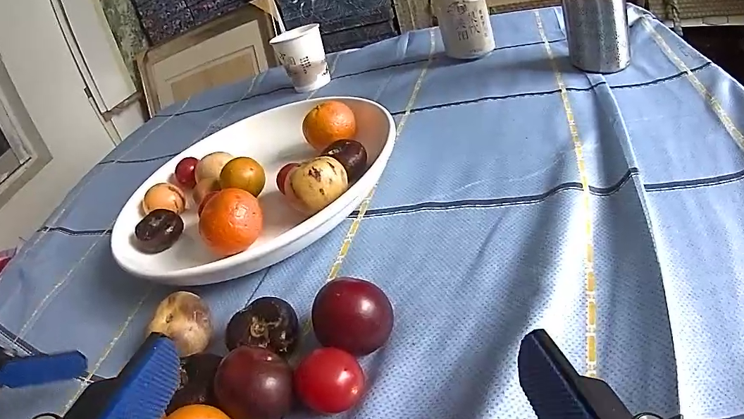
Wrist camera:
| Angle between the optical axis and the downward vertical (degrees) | 56 degrees |
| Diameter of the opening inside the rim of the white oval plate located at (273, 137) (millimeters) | 234 mm |
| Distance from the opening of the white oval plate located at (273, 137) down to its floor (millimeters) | 30 mm |
